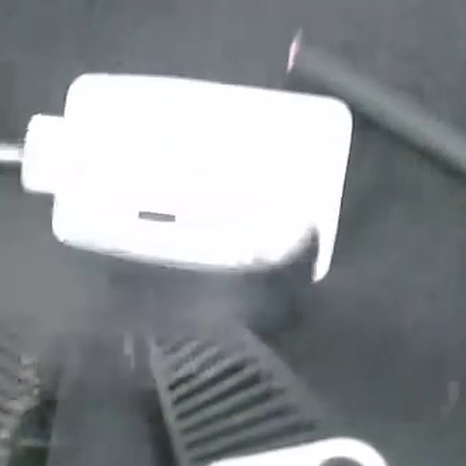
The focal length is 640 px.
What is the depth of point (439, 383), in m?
0.131
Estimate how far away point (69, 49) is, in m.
0.124
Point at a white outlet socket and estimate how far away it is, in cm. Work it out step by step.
Position in the image: (190, 169)
Endpoints: (173, 264), (194, 81)
Size in the image = √((194 − 173)² + (264 − 81)²) = 184 px
Physical size ≈ 3.4 cm
Distance from the camera = focal length × physical size ÷ size in the image = 640 × 3.4 ÷ 184 = 11.8 cm
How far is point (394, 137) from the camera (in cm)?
12.6
